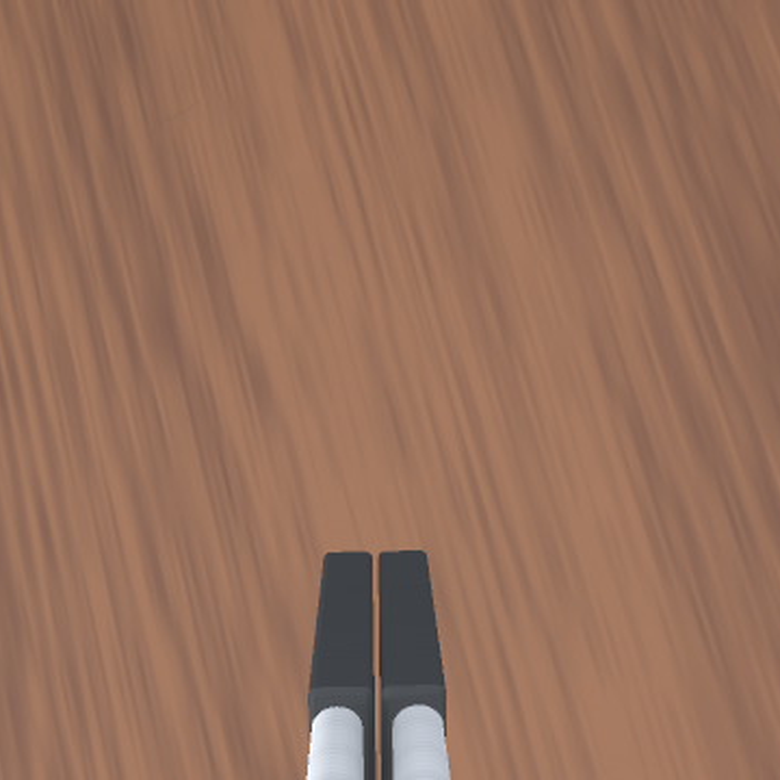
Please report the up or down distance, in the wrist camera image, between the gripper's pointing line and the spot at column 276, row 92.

up 69 mm

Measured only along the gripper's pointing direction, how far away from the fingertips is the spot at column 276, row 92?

161 mm

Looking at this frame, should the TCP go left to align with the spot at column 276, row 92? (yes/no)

yes

